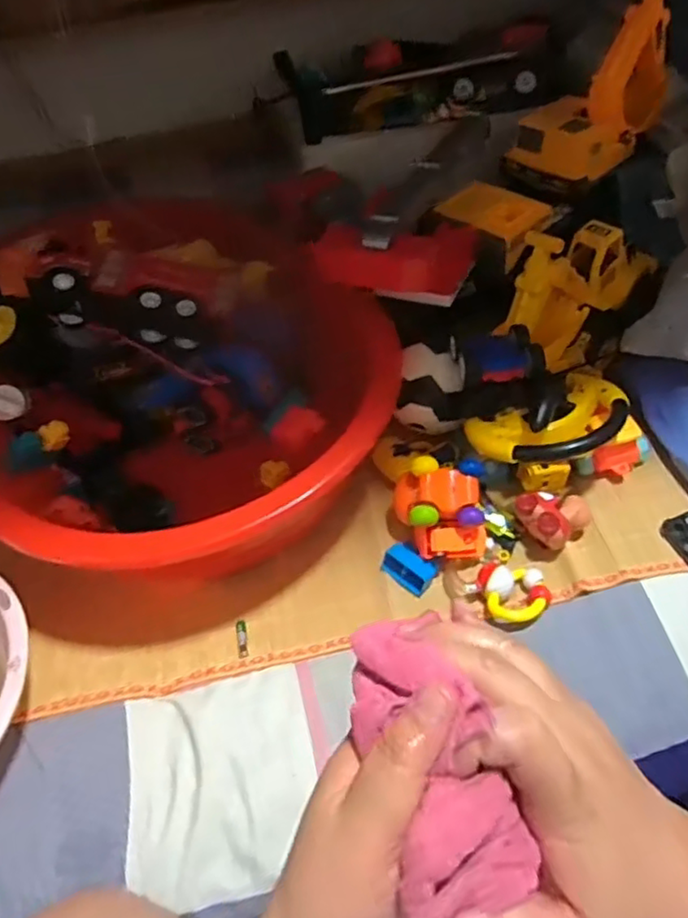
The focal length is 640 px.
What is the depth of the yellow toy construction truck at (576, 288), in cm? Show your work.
Edges: (616, 227), (530, 340)
Real span ≈ 19.6 cm
Apparent span = sqrt((616 - 530)^2 + (340 - 227)^2) = 142 px
Distance from the camera = focal length * real span / apparent span = 640 * 19.6 / 142 = 88.3 cm
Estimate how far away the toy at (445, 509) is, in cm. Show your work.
Edges: (429, 456), (429, 560)
Real span ≈ 12.2 cm
Apparent span = 560 - 456 = 104 px
Distance from the camera = focal length * real span / apparent span = 640 * 12.2 / 104 = 75.1 cm
